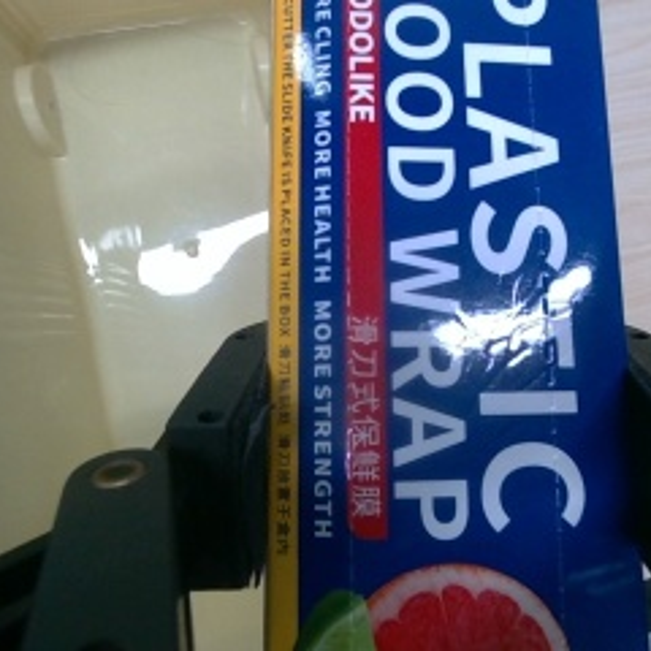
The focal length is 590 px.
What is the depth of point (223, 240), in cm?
37.2
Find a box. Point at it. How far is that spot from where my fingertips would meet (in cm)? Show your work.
Where the fingertips would meet: pixel (430, 364), depth: about 11.4 cm
Box: pixel (448, 546), depth: about 8.0 cm
Ahead = object depth - fingertip depth = 8.0 - 11.4 = -3.4 cm
Right of the fingertips: about 0.0 cm
Down from the fingertips: about 2.3 cm
Total distance = sqrt(ahead^2 + right^2 + down^2) = sqrt((-3.4)^2 + 0.0^2 + 2.3^2) = 4.1 cm
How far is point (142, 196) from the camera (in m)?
0.36
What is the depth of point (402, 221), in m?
0.09
